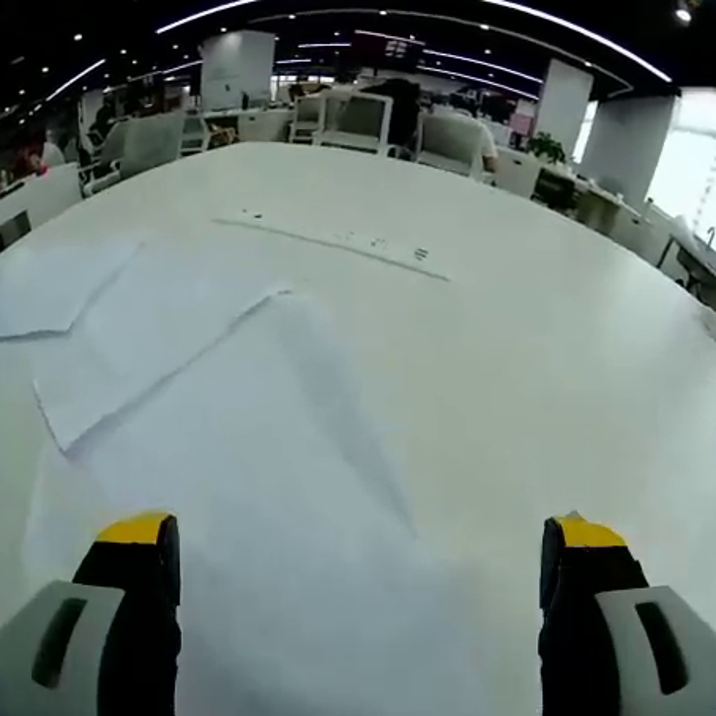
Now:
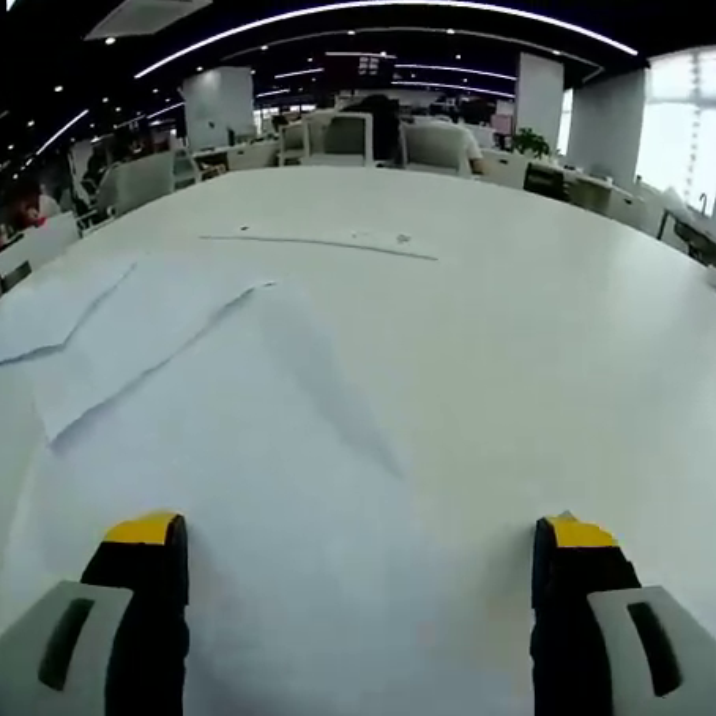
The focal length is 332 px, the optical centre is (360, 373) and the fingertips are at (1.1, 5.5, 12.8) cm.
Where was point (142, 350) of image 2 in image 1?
[156, 353]
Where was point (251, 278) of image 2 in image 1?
[267, 283]
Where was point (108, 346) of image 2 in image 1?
[118, 340]
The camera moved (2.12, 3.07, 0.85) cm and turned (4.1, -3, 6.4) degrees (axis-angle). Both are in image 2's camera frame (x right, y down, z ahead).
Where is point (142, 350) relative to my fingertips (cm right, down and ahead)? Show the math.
Match in image 1: (156, 353)
Lens distortion: too large to triangulate
Depth by eye: about 19.2 cm
Right of the camera: about -14.9 cm
Down from the camera: about -1.5 cm
Offset = (right, down, depth) - fingertips = (-14.9, -1.5, 19.2) - (1.1, 5.5, 12.8) = (-16.0, -7.0, 6.4) cm
Would closing now pinch that exact spot? no
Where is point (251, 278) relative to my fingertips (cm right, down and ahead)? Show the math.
Match in image 1: (267, 283)
Lens distortion: small
Without the rotation = (267, 283) rotated by (-4.1, 3, -6.4) degrees = (279, 319)
Disparity in y = 319 - 278 = 41 px
Pixels from centre = 319 - 373 = -54 px
Depth = (focal length * move down - pixels from centre * move ahead) / disparity = (332 * 3.07 - (-54) * 0.85) / 41 = (1019.24 - (-45.9)) / 41 = 1065.14 / 41 = 26.0 cm
Right of the camera: about -9.1 cm
Down from the camera: about -8.0 cm
Offset = (right, down, depth) - fingertips = (-9.1, -8.0, 26.0) - (1.1, 5.5, 12.8) = (-10.2, -13.5, 13.2) cm
Would closing now pinch that exact spot? no
